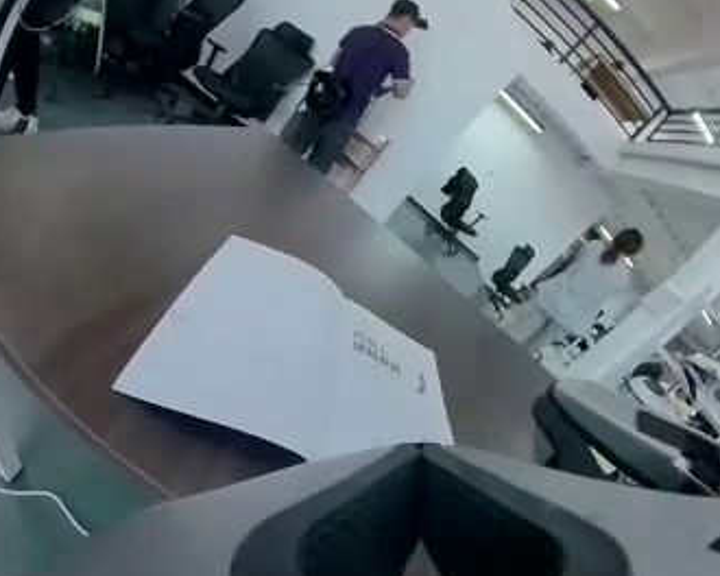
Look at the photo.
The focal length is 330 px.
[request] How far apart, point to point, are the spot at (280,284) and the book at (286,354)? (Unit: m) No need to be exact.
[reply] 0.1 m
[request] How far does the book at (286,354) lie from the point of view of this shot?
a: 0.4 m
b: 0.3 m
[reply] b
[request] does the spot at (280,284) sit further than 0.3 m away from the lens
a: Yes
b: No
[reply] a
